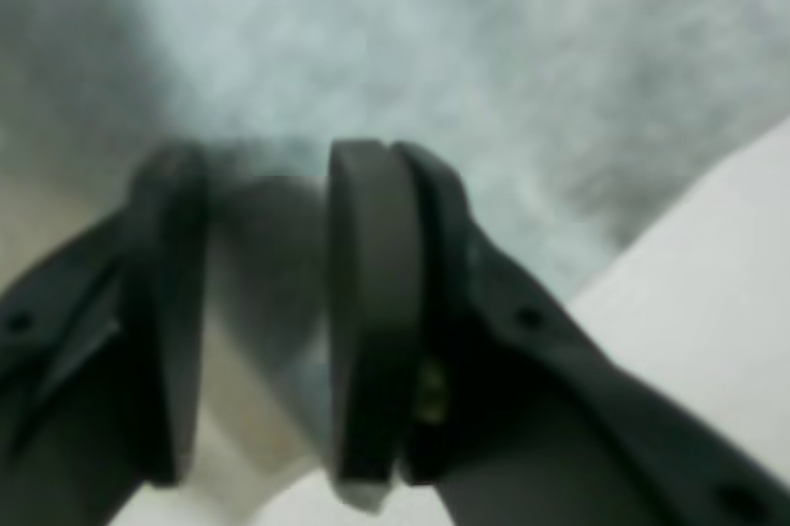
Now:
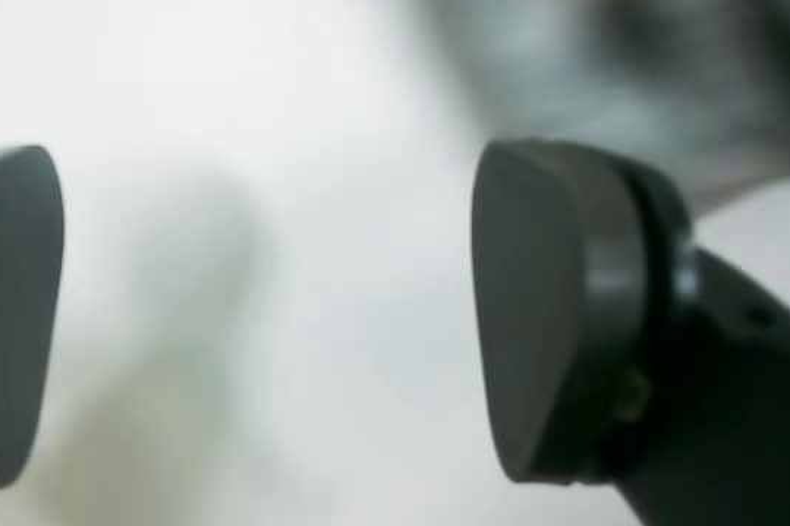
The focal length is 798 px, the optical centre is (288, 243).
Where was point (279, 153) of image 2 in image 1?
out of view
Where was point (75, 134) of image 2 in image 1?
out of view
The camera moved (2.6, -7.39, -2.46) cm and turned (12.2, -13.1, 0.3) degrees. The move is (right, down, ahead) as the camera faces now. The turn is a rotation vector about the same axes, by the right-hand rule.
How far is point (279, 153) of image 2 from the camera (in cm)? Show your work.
In image 1: out of view, so can't triangulate
Estimated depth ~ 17.9 cm
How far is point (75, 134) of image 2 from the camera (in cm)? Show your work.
In image 1: out of view, so can't triangulate
Estimated depth ~ 18.3 cm
